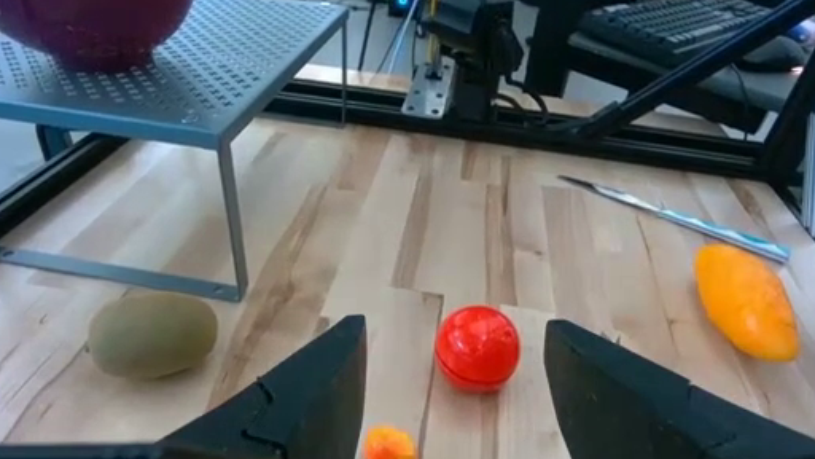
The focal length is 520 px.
Prompt: In this image, is the kiwi seen at (153, 330) less than 5 inches from the tips of the fingers?
Response: no

